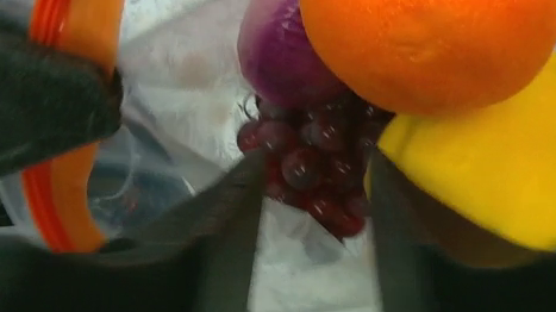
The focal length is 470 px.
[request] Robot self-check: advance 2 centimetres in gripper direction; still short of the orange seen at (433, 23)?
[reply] Nope.
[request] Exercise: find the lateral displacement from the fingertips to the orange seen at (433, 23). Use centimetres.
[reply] Close to 3.0 centimetres right.
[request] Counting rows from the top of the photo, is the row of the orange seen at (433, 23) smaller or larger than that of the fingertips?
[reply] The row number is smaller for the orange seen at (433, 23).
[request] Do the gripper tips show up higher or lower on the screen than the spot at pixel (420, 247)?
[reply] The gripper tips are higher in the photo.
